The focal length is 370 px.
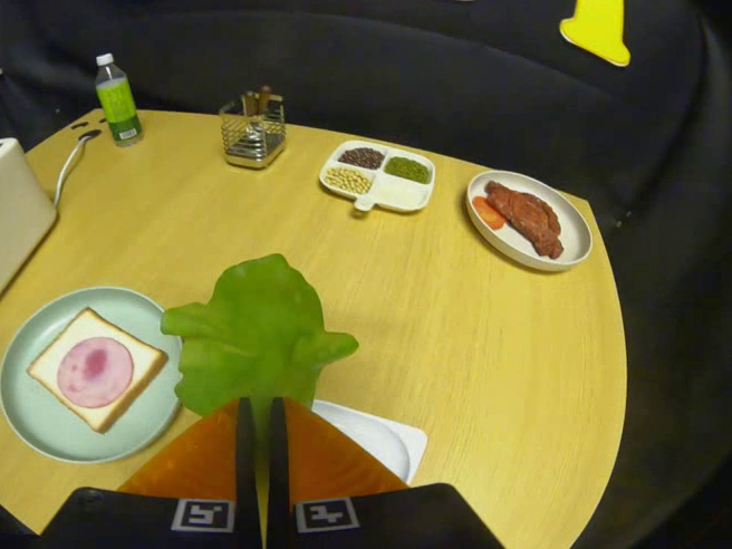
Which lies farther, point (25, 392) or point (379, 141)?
point (379, 141)

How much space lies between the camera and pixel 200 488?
74 millimetres

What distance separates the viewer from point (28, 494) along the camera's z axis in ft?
0.518

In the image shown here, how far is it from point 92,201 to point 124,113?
0.222 metres

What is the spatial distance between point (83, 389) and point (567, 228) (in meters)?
0.615

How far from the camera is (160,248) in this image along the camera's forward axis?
39.0cm

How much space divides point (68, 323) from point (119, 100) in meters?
0.492

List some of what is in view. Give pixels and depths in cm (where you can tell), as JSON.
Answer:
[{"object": "green label", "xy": [117, 102], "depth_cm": 47.0}, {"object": "pale wooden table", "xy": [458, 335], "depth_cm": 35.7}, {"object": "wire basket", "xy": [253, 134]}, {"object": "white plate", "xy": [531, 220], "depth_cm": 45.1}, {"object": "white tray", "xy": [374, 435], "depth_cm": 26.9}, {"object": "pale green plate", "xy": [35, 412], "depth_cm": 20.6}]

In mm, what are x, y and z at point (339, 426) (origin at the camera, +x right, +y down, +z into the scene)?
(-14, 141, 275)

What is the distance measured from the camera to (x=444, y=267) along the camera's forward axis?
417mm

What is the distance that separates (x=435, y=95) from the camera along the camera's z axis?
1.851ft

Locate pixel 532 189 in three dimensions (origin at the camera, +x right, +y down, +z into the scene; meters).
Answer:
(0.271, -0.144, 0.521)

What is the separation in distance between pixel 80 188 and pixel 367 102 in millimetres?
538

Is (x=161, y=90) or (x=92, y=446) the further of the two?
(x=161, y=90)

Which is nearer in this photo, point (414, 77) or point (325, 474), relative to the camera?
point (325, 474)

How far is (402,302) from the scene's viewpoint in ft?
1.236

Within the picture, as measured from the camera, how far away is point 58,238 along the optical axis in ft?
1.229

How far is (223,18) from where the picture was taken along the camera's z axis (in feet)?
1.573
